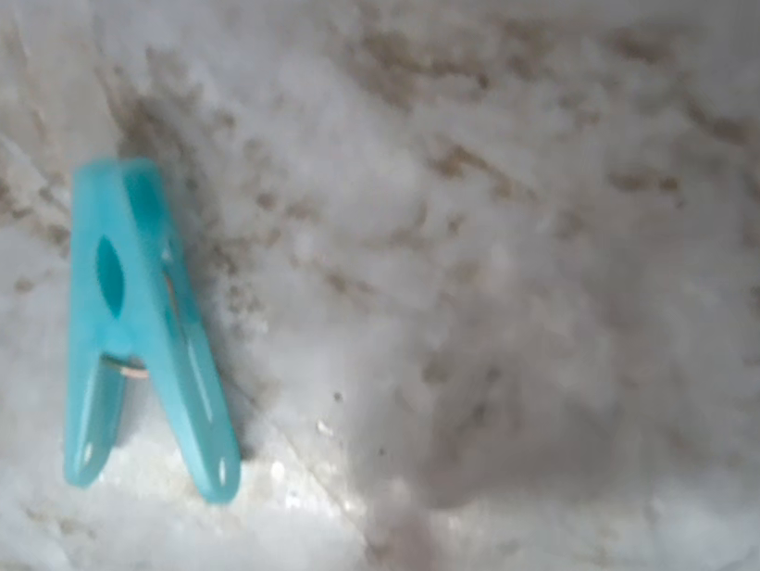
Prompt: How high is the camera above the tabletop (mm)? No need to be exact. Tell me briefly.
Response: The camera is 95 mm above the tabletop.

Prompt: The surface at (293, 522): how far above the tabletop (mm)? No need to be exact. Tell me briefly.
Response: The surface at (293, 522) is 0 mm above the tabletop.

